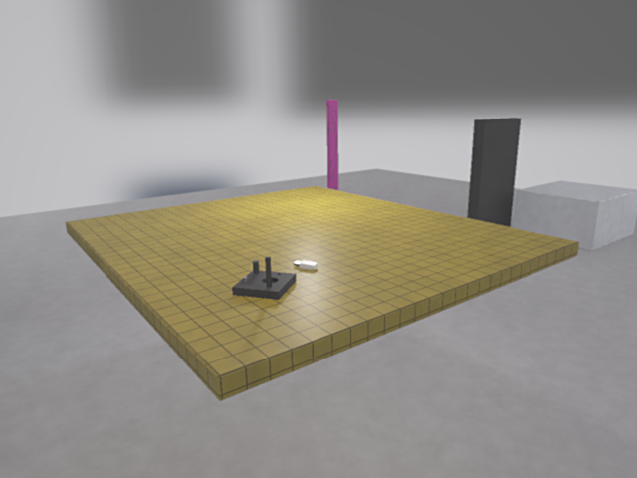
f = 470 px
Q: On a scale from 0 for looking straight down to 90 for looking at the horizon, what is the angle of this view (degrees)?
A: About 74°
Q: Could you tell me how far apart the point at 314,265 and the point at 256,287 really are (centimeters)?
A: About 13 cm
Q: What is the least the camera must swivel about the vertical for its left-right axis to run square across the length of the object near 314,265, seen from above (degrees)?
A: About 62°
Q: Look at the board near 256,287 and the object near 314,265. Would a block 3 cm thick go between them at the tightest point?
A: Yes
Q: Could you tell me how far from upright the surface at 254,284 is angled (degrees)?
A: About 89°
